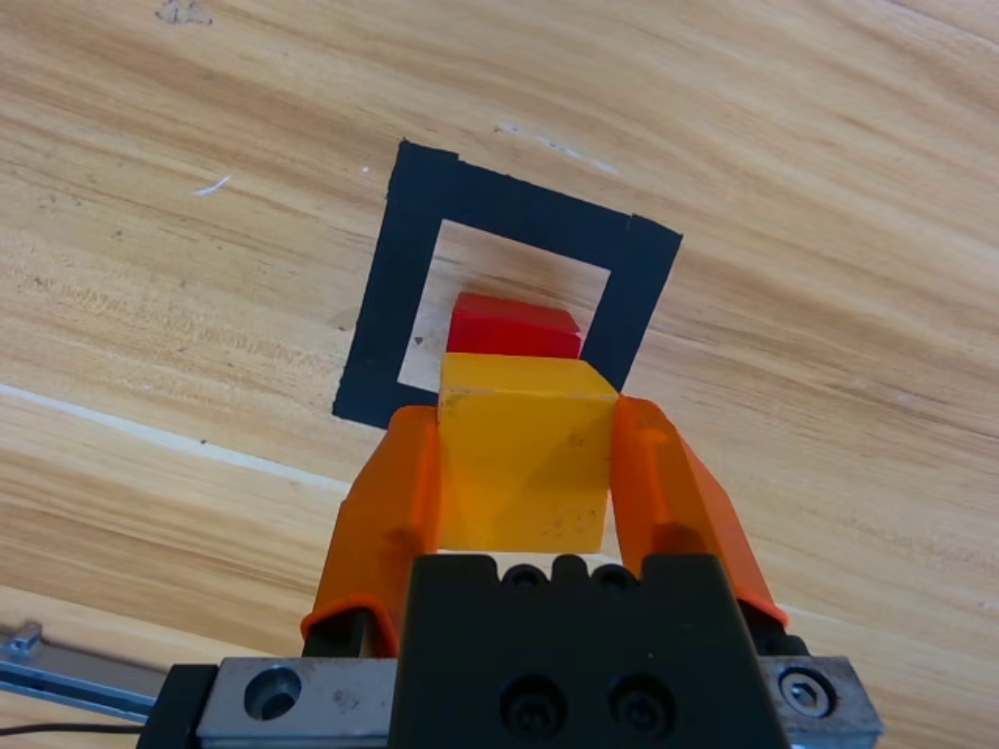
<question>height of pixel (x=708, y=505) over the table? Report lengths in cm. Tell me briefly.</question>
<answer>It's 12.7 cm up.</answer>
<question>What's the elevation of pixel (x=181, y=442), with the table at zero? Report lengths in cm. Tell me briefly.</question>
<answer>Its height is 0.0 cm.</answer>
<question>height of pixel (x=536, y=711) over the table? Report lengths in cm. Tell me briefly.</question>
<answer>Its height is 16.8 cm.</answer>
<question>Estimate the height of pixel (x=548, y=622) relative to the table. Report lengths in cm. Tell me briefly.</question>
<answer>It's 16.0 cm up.</answer>
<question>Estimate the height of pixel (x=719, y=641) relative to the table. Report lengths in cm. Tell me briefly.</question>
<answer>It's 16.3 cm up.</answer>
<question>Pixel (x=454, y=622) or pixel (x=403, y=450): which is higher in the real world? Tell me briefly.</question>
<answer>It's pixel (x=454, y=622).</answer>
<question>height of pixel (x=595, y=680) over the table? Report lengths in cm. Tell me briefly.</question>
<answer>It's 16.7 cm up.</answer>
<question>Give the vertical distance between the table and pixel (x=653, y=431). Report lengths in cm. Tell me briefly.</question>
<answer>Its height is 10.5 cm.</answer>
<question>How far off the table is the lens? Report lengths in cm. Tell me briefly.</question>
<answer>It's 22.1 cm up.</answer>
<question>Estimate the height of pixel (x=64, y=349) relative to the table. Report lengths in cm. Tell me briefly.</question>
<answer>It's 0.0 cm up.</answer>
